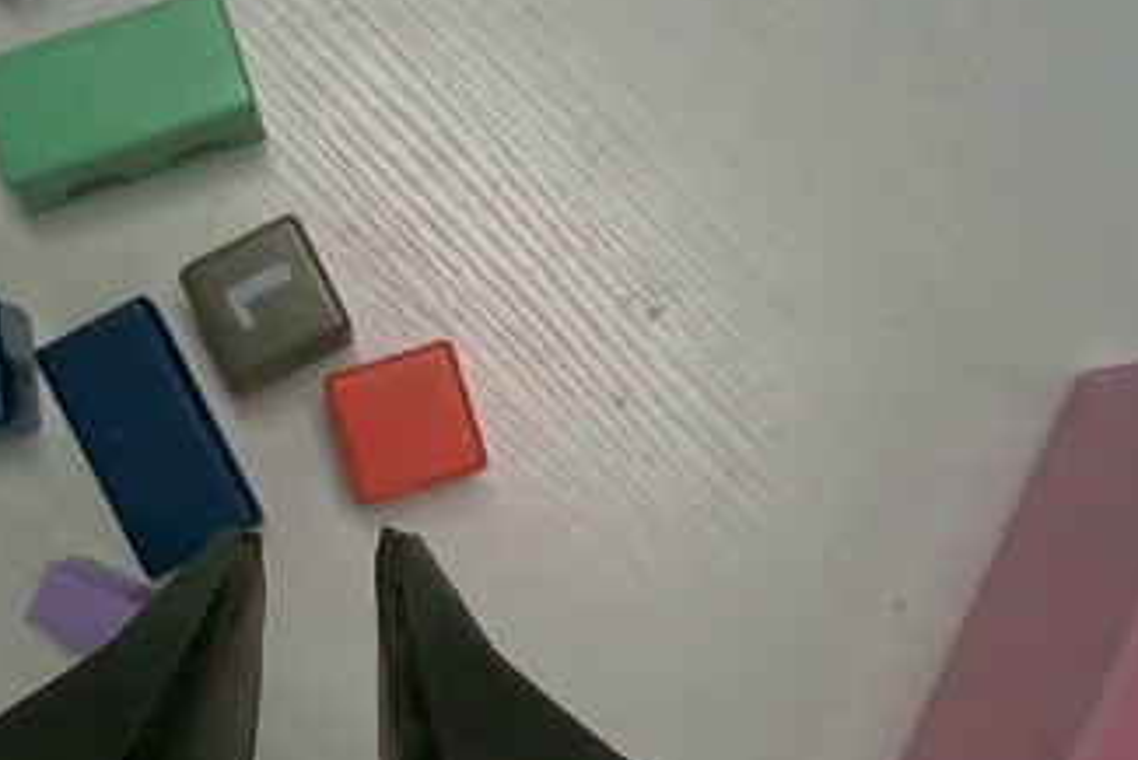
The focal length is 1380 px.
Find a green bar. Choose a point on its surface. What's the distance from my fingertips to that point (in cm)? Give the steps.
Where the fingertips would meet: pixel (317, 565), depth ~ 14.9 cm
Green bar: pixel (89, 110), depth ~ 30.4 cm
Ahead = object depth - fingertip depth = 30.4 - 14.9 = 15.5 cm
Right of the fingertips ~ -5.7 cm
Down from the fingertips ~ -8.4 cm
Straight-line distance = sqrt(ahead**2 + right**2 + down**2) = sqrt(15.5**2 + (-5.7)**2 + (-8.4)**2) = 18.5 cm
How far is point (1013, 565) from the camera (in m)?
0.32
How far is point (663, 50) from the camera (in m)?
0.33
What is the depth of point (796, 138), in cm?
33.2
